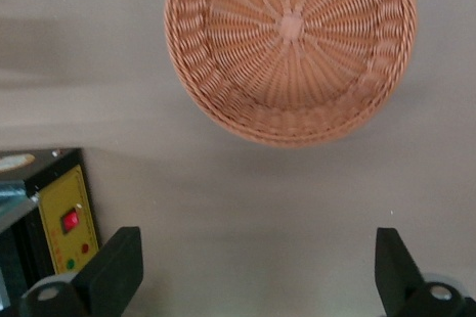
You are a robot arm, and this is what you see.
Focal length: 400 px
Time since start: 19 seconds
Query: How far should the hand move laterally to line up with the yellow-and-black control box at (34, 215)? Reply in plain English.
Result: Centering the tool tip on the yellow-and-black control box at (34, 215) calls for a sideways translation of 292 millimeters left.
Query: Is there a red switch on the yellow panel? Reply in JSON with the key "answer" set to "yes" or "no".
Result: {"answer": "yes"}
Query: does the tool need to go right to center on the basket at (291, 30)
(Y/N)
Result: Y
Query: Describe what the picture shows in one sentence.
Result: A round woven basket and a black box with a yellow panel sit on a plain greyish surface, with two black gripper fingers at the bottom edge.
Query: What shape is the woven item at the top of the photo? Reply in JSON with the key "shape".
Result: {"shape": "round"}
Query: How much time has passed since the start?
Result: 19 seconds
